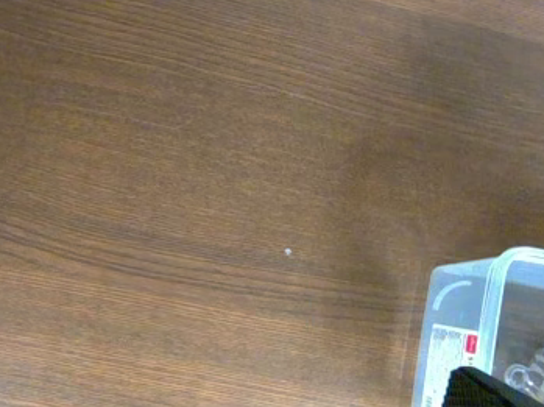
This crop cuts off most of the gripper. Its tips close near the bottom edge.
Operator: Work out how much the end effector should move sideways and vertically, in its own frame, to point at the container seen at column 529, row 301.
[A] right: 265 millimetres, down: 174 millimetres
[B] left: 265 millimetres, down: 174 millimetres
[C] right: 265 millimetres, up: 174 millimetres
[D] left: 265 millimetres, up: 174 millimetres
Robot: A
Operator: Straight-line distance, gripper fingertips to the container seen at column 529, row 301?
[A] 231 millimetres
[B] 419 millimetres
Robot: B
